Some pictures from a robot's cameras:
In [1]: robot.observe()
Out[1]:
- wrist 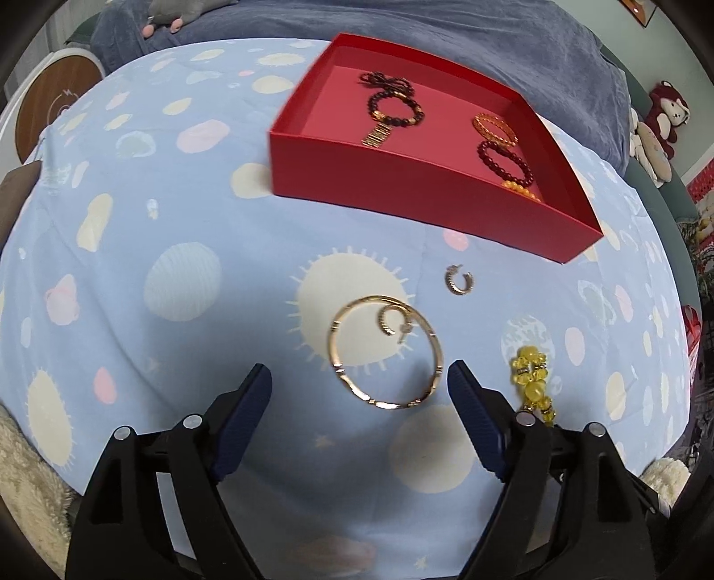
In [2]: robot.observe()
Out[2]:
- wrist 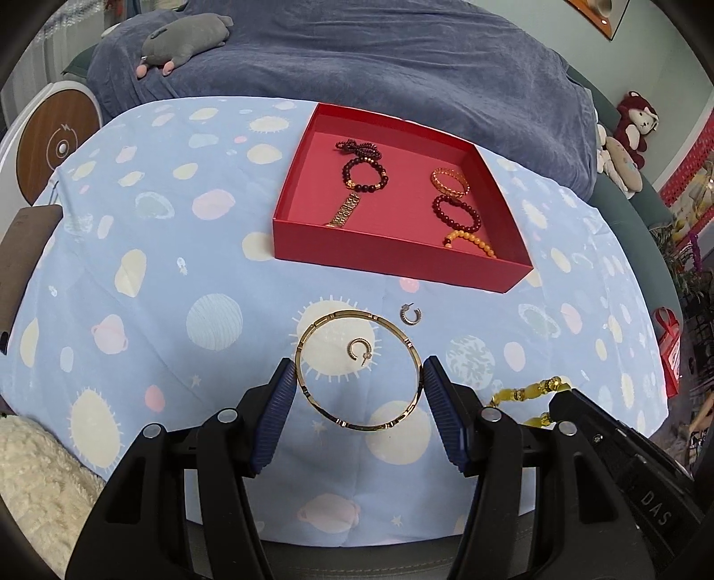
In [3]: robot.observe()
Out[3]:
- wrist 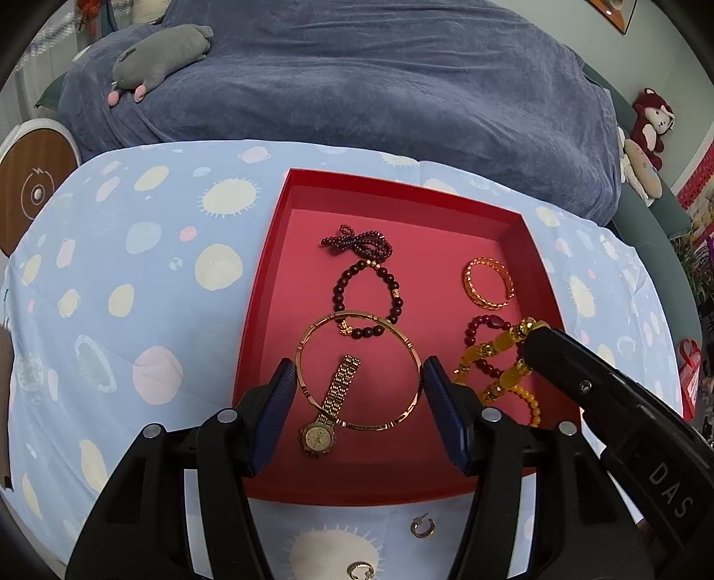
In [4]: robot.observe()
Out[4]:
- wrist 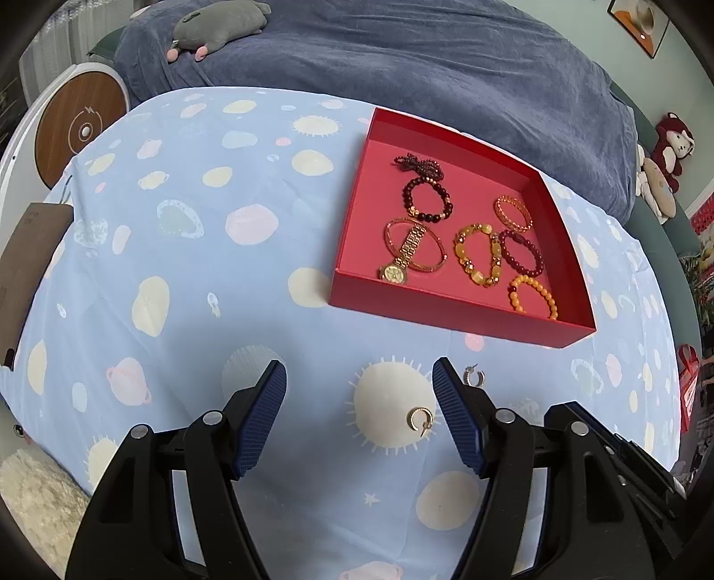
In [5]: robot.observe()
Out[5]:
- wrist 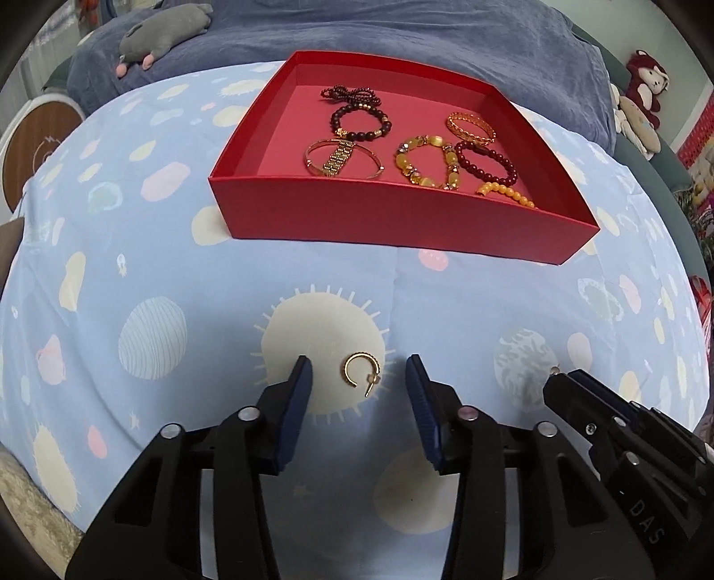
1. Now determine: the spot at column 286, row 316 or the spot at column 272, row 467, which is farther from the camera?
spot at column 286, row 316
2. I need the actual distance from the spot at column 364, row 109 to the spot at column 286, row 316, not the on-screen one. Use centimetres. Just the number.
22.5
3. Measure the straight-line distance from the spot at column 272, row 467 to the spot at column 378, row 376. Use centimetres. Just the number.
7.2
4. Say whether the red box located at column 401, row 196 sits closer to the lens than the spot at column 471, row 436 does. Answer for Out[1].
No.
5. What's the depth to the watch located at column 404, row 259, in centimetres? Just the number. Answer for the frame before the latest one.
22.7
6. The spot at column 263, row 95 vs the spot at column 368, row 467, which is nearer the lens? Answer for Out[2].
spot at column 368, row 467
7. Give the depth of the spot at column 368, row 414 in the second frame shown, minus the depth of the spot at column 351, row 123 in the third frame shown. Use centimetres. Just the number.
-44.9
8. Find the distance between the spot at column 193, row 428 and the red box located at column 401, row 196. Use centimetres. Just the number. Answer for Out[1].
14.9
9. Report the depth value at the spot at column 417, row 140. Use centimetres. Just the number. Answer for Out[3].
66.5
